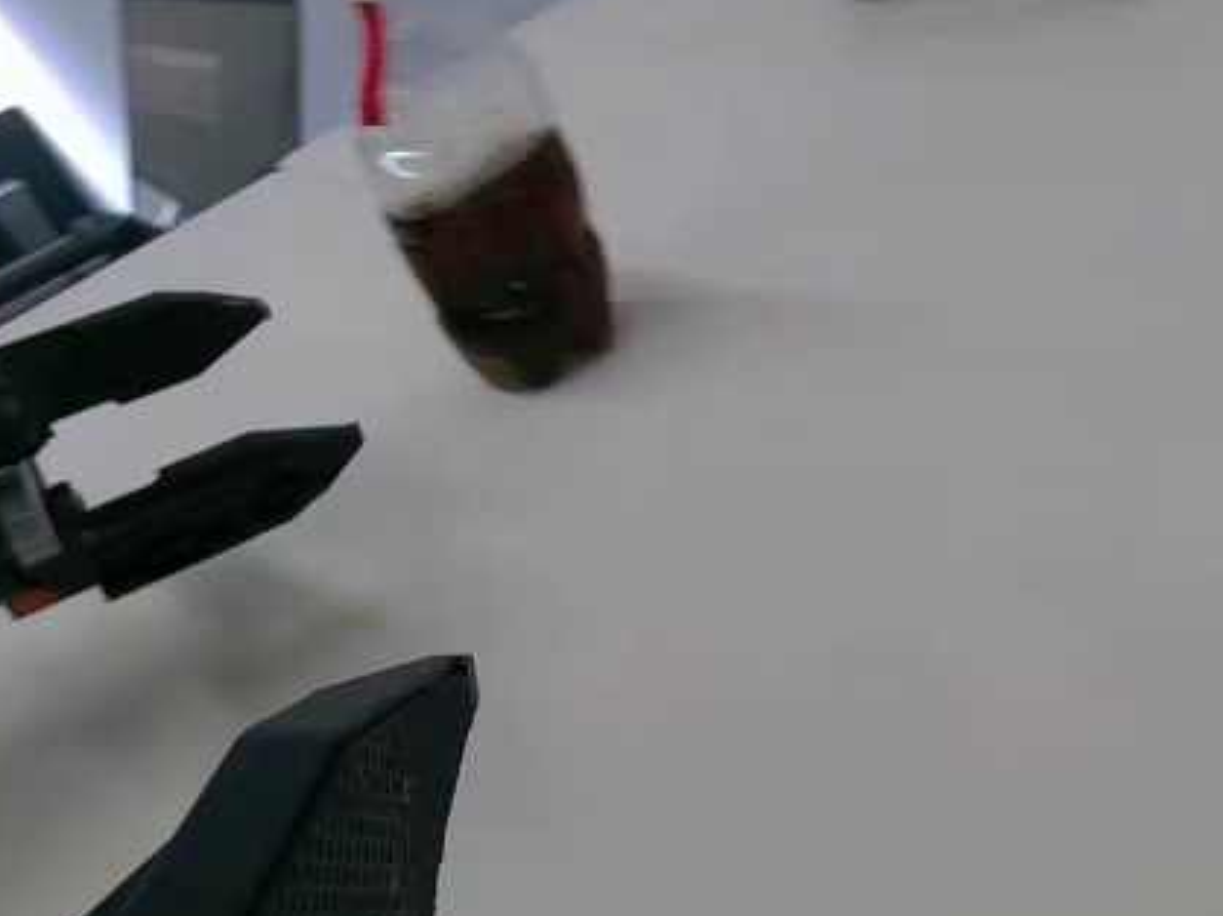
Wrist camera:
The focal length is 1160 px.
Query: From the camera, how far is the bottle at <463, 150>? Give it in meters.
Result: The bottle at <463, 150> sits 0.363 m from the camera.
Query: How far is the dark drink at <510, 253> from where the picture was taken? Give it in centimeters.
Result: Along the camera's viewing axis, the dark drink at <510, 253> is 38.3 cm out.
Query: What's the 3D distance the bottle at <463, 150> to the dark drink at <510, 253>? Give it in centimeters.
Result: Measured in 3D, the distance from the bottle at <463, 150> to the dark drink at <510, 253> is 3.5 cm.
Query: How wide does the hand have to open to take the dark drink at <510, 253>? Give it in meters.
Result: Measured across, the dark drink at <510, 253> comes to 0.060 m.
